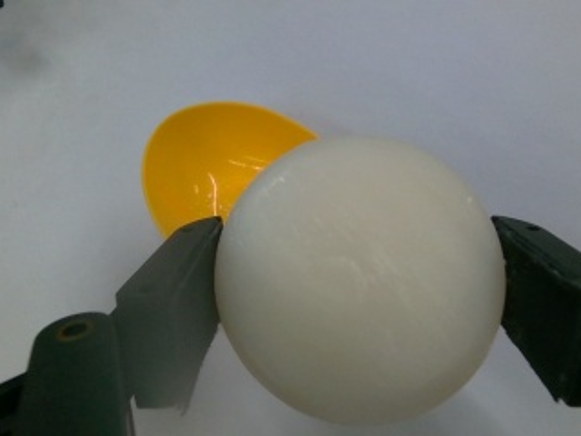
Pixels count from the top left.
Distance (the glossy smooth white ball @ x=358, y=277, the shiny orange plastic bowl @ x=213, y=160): 5.5 in
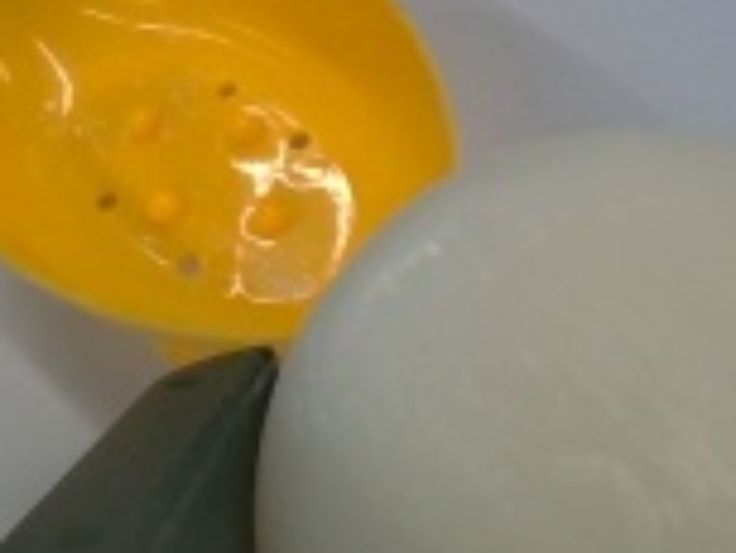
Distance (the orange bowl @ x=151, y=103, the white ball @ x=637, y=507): 6.5 in
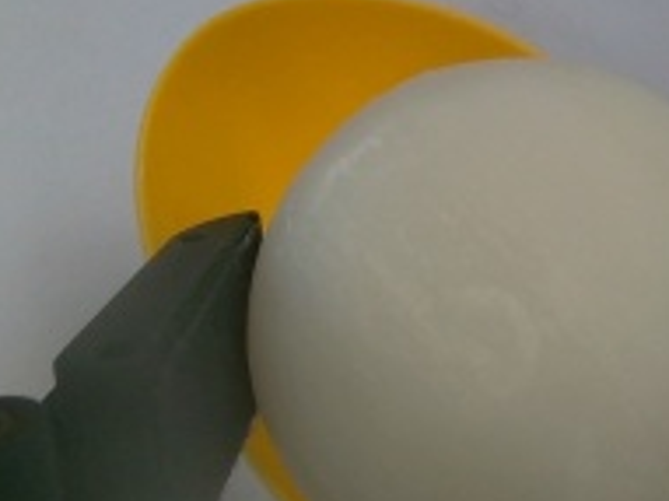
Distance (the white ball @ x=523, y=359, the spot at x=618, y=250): 0.6 in
